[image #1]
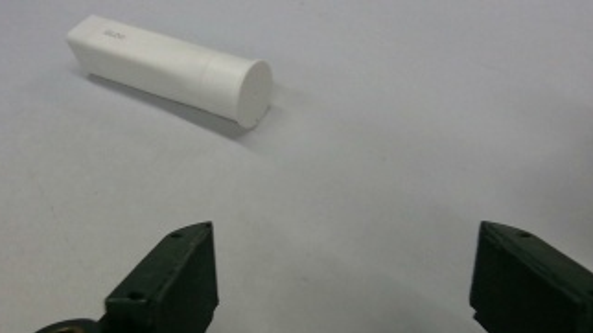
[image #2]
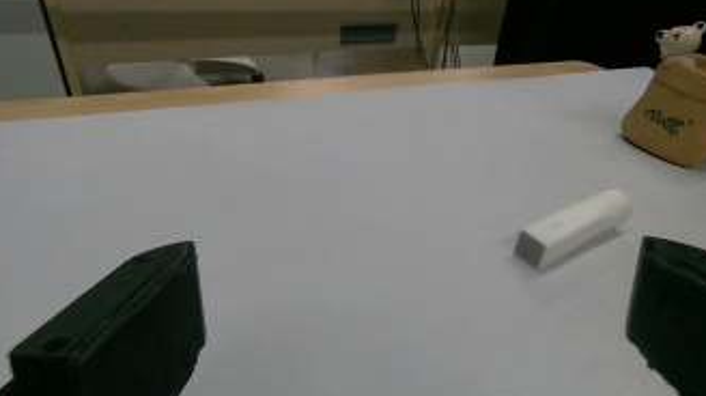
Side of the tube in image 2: right.
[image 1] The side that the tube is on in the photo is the left.
